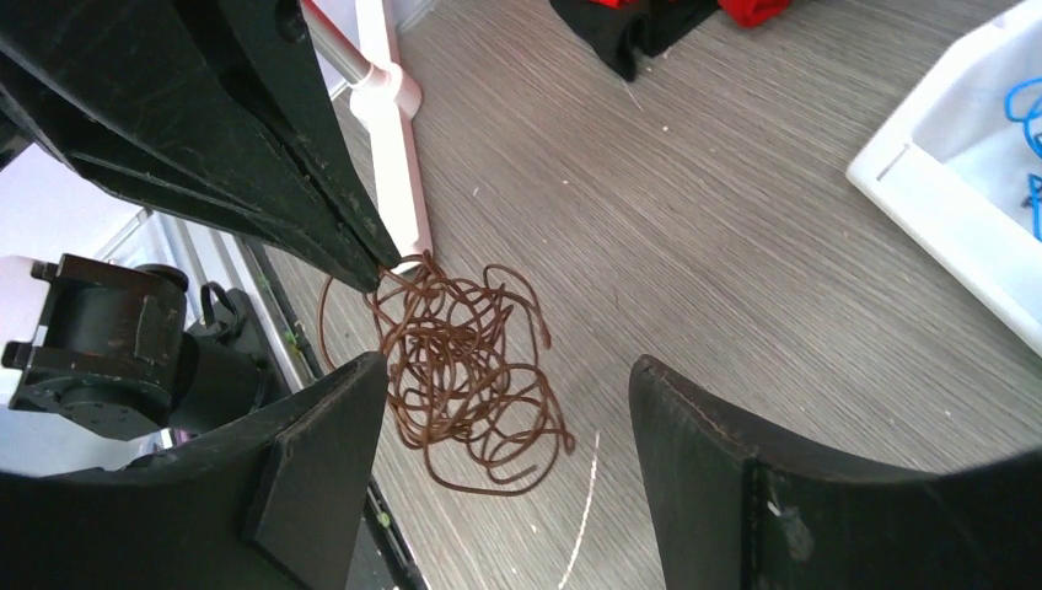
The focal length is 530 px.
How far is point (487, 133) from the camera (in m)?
0.411
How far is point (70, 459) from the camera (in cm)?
45.7
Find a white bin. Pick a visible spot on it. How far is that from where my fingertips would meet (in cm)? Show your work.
Where the fingertips would meet: pixel (503, 366), depth ≈ 14.9 cm
White bin: pixel (917, 175), depth ≈ 23.4 cm
Forward = object depth - fingertip depth = 23.4 - 14.9 = 8.5 cm
Right of the fingertips ≈ 18.2 cm
Down from the fingertips ≈ -7.4 cm
Distance = sqrt(forward^2 + right^2 + down^2) = sqrt(8.5^2 + 18.2^2 + (-7.4)^2) = 21.4 cm
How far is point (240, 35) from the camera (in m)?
0.095
